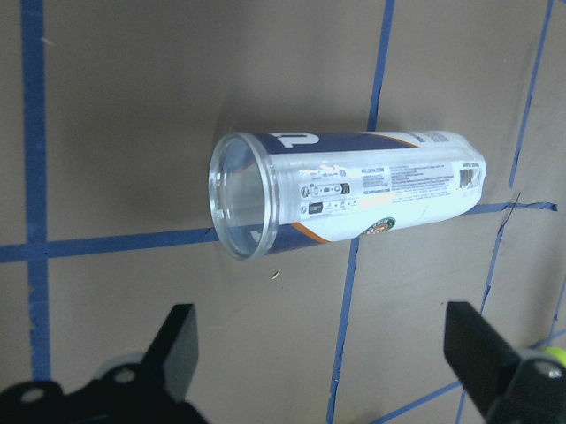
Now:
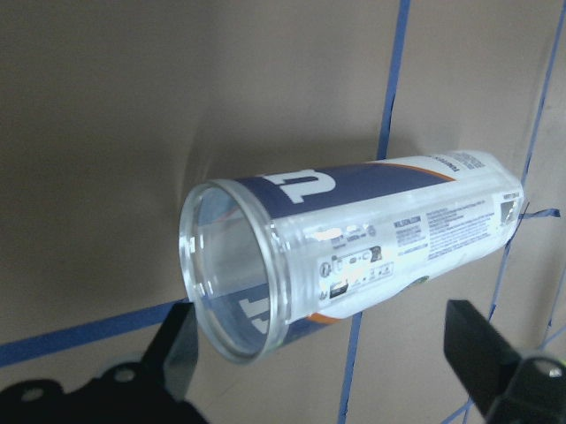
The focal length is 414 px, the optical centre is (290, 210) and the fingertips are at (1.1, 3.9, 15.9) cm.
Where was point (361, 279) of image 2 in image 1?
[333, 205]
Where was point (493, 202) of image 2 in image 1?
[452, 168]
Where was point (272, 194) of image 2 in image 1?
[272, 142]
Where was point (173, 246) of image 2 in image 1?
[205, 184]
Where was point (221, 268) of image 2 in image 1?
[237, 199]
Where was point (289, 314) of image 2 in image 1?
[277, 221]
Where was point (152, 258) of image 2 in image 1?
[190, 191]
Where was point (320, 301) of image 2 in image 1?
[301, 214]
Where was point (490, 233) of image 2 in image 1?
[450, 192]
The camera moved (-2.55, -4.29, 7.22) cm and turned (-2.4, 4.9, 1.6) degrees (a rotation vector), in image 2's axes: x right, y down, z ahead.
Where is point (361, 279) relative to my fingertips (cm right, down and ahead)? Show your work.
Same point in image 1: (333, 205)
Lens distortion: small
Without the rotation = (333, 205) rotated by (2.4, -4.9, -1.6) degrees = (297, 187)
Disparity in y = 187 − 279 = -92 px
Pixels from centre = 187 − 210 = -23 px
Depth = (focal length × move down − pixels from centre × move ahead) / disparity = (414 × (-4.29) − (-23) × 7.22) / (-92) = (-1776.06 − (-166.06)) / (-92) = -1610 / (-92) = 17.5 cm
Right of the camera = (x − centre x) × depth / focal length = (361 − 290) × 17.5 / 414 = 3.0 cm
Down from the camera = (y − centre y) × depth / focal length = (279 − 210) × 17.5 / 414 = 2.9 cm
Offset = (right, down, depth) − fingertips = (3.0, 2.9, 17.5) − (1.1, 3.9, 15.9) = (1.9, -1.0, 1.6) cm
Between the fingers? no
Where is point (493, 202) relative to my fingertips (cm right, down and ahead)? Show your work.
Same point in image 1: (452, 168)
Lens distortion: small
Without the rotation = (452, 168) rotated by (2.4, -4.9, -1.6) degrees = (412, 148)
Disparity in x = 412 − 493 = -81 px
Pixels from centre = 412 − 290 = 122 px
Depth = (focal length × move right − pixels from centre × move ahead) / disparity = (414 × (-2.55) − 122 × 7.22) / (-81) = (-1055.7 − 880.84) / (-81) = -1936.54 / (-81) = 23.9 cm
Right of the camera = (x − centre x) × depth / focal length = (493 − 290) × 23.9 / 414 = 11.7 cm
Down from the camera = (y − centre y) × depth / focal length = (202 − 210) × 23.9 / 414 = -0.5 cm
Offset = (right, down, depth) − fingertips = (11.7, -0.5, 23.9) − (1.1, 3.9, 15.9) = (10.6, -4.4, 8.0) cm
Between the fingers? no
